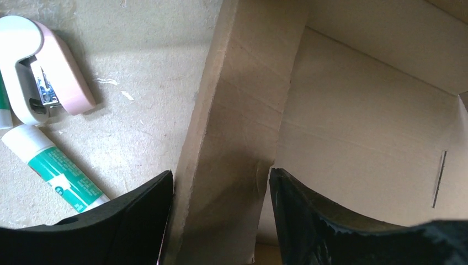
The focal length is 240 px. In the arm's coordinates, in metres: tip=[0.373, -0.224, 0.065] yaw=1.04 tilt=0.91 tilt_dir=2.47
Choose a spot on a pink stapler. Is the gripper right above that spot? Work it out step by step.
Pink stapler: pixel (44, 82)
Spot straight below the gripper: (225, 172)
Gap right in the image: about -0.117 m
Gap up in the image: about 0.058 m
Image right, in the arm's axes = (cos(yaw), sin(yaw)) = (cos(1.04), sin(1.04)) = (0.506, 0.862)
Image up, in the arm's axes = (-sin(yaw), cos(yaw)) = (-0.862, 0.506)
Move = gap right * image right + gap up * image up = -0.117 * (0.506, 0.862) + 0.058 * (-0.862, 0.506) = (-0.109, -0.072) m
New position = tip + move = (0.373, -0.224) + (-0.109, -0.072) = (0.264, -0.296) m
Distance to move = sqrt((-0.109)^2 + (-0.072)^2) = 0.131 m
Lined up (within 0.02 m)? 0.131 >= 0.02, so no
